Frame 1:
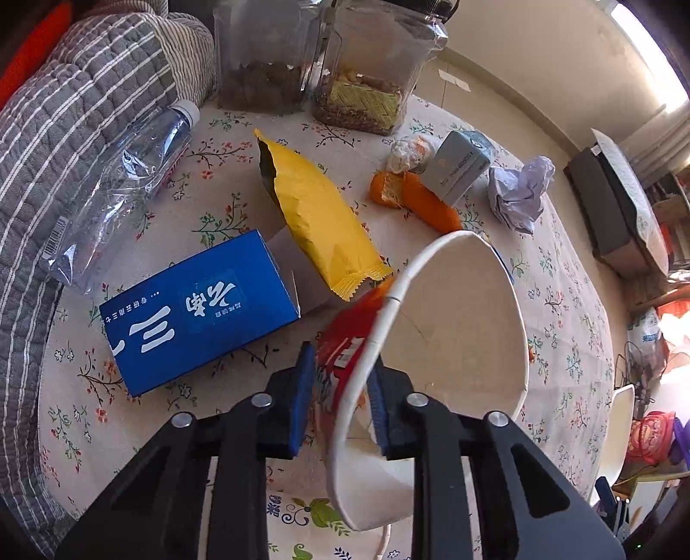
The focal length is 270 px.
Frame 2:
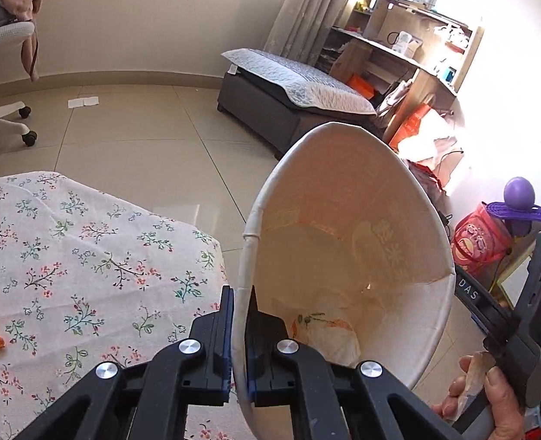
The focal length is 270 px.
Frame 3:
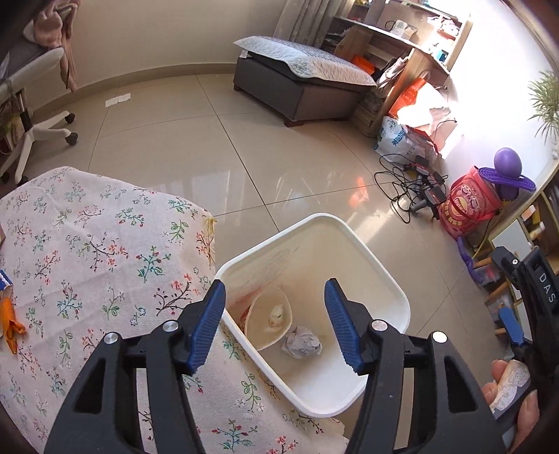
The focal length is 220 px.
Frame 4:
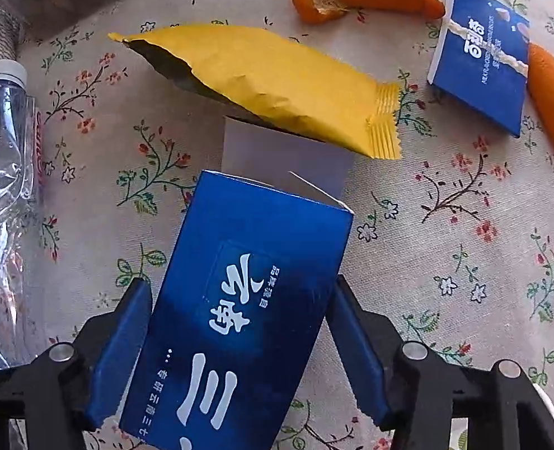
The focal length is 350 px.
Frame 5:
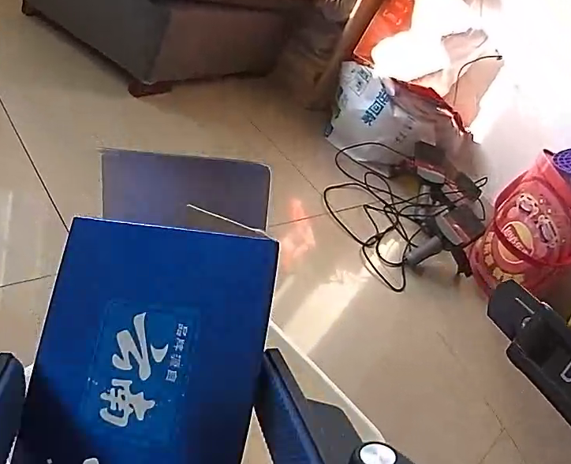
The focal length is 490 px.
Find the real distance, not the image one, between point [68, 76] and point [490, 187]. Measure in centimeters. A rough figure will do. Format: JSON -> {"estimate_cm": 119}
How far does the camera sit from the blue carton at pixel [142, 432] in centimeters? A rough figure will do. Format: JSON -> {"estimate_cm": 9}
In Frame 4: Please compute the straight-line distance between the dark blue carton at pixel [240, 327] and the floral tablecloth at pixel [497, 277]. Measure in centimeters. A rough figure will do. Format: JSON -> {"estimate_cm": 13}
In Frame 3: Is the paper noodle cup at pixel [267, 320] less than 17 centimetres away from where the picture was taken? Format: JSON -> {"estimate": false}
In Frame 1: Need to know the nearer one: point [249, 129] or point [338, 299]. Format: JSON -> {"estimate": "point [338, 299]"}
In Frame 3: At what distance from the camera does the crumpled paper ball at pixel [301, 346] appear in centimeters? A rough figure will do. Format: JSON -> {"estimate_cm": 38}
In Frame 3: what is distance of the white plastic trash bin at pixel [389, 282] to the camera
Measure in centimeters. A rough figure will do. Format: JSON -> {"estimate_cm": 28}
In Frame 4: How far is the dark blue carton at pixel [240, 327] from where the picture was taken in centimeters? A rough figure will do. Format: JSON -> {"estimate_cm": 11}
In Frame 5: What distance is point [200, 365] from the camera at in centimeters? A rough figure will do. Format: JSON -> {"estimate_cm": 10}
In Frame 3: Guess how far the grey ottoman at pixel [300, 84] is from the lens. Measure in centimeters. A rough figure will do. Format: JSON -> {"estimate_cm": 78}
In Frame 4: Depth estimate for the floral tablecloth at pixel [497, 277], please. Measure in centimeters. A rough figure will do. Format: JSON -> {"estimate_cm": 14}
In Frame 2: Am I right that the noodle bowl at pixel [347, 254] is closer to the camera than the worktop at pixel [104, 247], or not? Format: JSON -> {"estimate": true}
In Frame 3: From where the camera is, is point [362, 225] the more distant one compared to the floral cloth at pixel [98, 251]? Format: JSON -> {"estimate": true}
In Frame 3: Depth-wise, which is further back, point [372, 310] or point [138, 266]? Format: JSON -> {"estimate": "point [372, 310]"}
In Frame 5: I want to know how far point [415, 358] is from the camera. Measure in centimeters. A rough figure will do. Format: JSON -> {"estimate_cm": 86}
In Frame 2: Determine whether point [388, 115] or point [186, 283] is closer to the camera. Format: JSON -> {"estimate": "point [186, 283]"}
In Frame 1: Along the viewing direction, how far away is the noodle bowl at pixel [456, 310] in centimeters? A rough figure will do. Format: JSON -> {"estimate_cm": 15}
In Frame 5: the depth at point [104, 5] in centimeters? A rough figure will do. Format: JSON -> {"estimate_cm": 98}
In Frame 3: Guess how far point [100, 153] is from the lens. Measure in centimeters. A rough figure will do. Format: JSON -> {"estimate_cm": 62}
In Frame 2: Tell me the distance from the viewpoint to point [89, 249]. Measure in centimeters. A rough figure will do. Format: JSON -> {"estimate_cm": 28}
